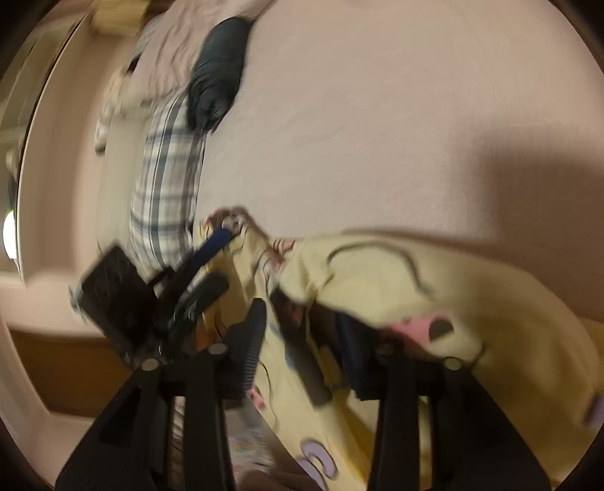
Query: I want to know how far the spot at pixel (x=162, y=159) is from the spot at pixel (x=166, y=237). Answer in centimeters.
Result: My estimate is 20 cm.
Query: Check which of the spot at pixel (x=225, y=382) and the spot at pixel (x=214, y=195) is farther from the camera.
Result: I'd go with the spot at pixel (x=214, y=195).
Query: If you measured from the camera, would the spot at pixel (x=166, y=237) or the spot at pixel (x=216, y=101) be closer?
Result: The spot at pixel (x=216, y=101), by the look of it.
